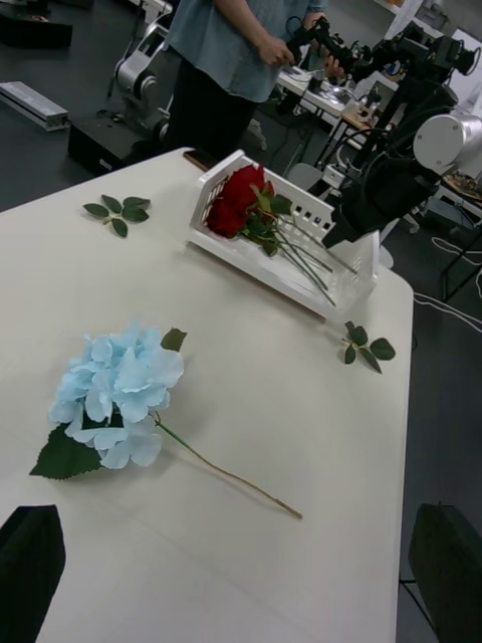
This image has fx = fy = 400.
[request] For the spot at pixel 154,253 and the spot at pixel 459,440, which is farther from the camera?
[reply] spot at pixel 459,440
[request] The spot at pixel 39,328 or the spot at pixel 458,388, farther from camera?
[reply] spot at pixel 458,388
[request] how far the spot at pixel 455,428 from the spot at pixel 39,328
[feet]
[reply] 6.9
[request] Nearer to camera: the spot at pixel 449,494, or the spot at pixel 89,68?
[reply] spot at pixel 449,494
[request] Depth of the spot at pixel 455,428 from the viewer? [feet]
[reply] 6.6
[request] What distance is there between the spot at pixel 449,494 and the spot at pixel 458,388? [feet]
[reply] 2.6
